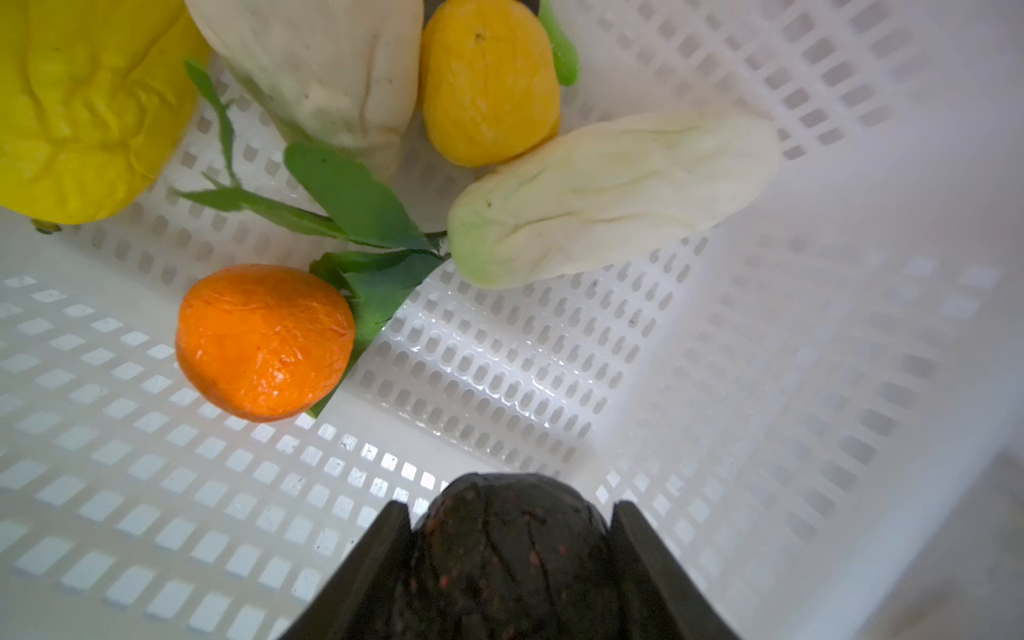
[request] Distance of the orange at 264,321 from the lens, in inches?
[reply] approximately 4.8 inches
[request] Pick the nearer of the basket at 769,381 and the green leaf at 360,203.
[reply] the green leaf
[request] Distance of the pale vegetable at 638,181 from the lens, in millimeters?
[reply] approximately 132 millimeters
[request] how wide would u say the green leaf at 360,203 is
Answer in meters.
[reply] approximately 0.018 meters
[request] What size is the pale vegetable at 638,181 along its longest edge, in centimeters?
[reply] approximately 12.8 centimeters
